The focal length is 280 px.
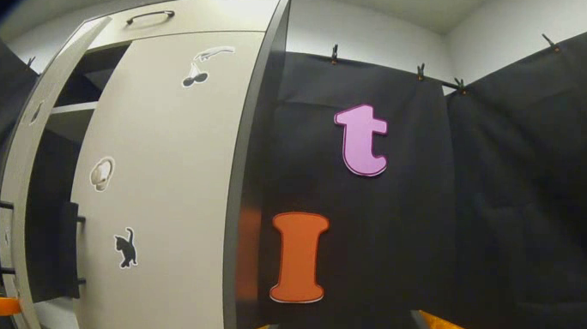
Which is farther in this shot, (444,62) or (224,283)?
(444,62)

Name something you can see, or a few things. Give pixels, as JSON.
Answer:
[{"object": "shelf", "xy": [63, 320]}, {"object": "cabinet", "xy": [196, 15]}]

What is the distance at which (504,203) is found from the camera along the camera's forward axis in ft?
2.063

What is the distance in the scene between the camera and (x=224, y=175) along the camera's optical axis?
33.2 cm

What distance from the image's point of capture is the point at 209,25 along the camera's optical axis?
16.51 inches

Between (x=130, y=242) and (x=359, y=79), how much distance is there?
3.103 feet

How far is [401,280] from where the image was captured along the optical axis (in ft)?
2.304

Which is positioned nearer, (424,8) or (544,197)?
(544,197)

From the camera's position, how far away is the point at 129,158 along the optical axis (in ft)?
1.052

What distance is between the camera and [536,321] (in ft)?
1.245

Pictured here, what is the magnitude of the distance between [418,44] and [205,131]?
1.713 metres

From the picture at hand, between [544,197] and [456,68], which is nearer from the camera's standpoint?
[544,197]

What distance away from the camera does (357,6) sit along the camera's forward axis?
5.322 feet

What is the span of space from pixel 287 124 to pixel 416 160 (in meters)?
0.446

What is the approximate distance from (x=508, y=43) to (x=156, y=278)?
1.860 m

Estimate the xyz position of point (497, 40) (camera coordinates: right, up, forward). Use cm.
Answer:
(114.7, 93.3, 114.3)

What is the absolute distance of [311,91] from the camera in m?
0.941

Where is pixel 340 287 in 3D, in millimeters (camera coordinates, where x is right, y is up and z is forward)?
(127, -397, 697)
